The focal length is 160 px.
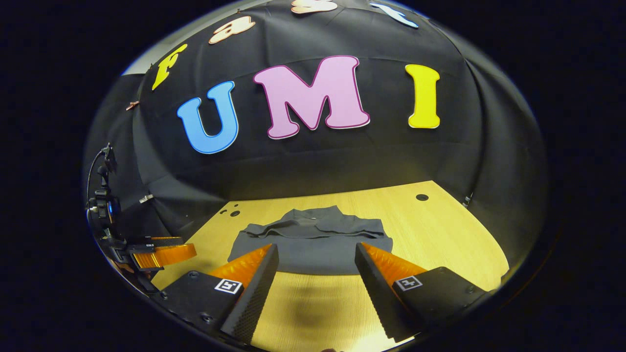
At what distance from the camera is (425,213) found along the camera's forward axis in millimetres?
413

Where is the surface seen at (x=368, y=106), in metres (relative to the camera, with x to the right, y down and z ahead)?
(0.184, -0.283, 0.455)

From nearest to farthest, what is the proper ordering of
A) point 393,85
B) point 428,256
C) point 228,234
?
point 428,256
point 393,85
point 228,234

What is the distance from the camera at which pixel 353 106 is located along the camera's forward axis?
45.8 cm

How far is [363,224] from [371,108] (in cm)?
42.9

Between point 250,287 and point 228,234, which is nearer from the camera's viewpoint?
point 250,287

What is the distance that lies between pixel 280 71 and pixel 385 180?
63.4cm

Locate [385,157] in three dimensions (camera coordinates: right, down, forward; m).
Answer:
(0.283, -0.103, 0.567)

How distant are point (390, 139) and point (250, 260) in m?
0.590

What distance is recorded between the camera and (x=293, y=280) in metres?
0.298

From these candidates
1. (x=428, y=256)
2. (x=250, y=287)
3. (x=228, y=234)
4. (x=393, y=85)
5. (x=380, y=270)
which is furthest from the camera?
(x=228, y=234)

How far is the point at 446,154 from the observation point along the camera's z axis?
521 mm

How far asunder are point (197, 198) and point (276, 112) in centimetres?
63.8

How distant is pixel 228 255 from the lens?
40.2cm

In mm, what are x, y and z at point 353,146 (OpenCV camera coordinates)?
(148, -138, 552)

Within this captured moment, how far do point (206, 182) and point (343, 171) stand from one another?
67.7cm

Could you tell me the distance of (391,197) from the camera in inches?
22.32

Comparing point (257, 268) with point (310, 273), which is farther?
point (310, 273)

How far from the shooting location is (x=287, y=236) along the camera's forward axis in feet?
1.473

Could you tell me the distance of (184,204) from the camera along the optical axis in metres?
0.602

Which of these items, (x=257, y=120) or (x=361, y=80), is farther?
(x=257, y=120)

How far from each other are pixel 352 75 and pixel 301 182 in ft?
1.689

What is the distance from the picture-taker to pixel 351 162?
0.591m
